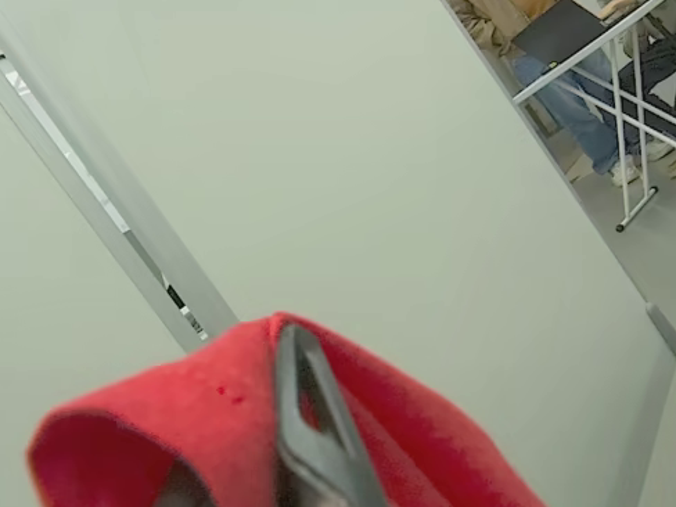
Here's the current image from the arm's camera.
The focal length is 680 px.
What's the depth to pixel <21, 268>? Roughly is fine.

64 cm

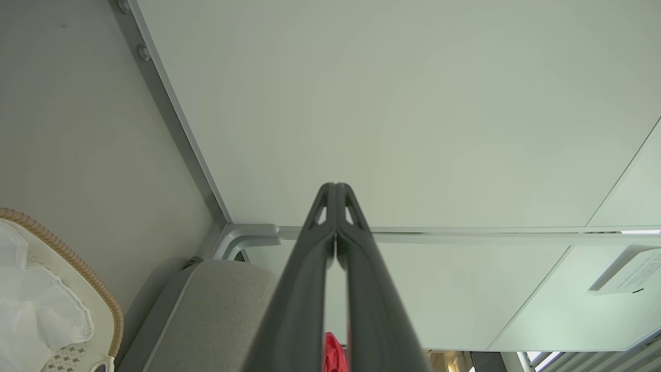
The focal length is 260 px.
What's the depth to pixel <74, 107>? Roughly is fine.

44 cm

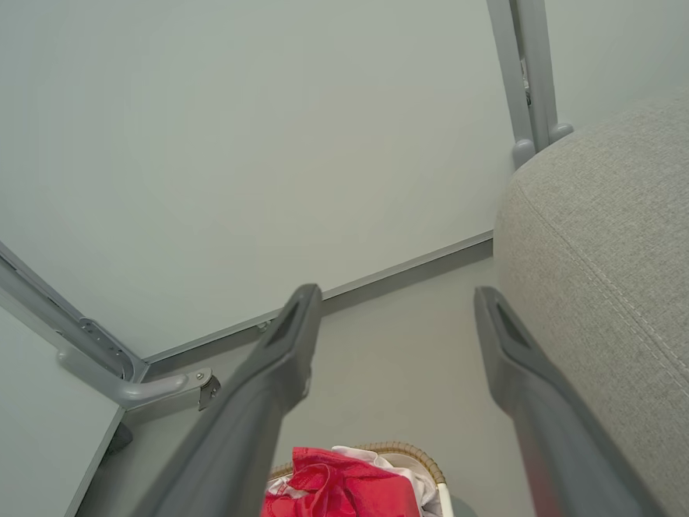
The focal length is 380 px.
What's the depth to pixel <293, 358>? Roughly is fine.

9 cm

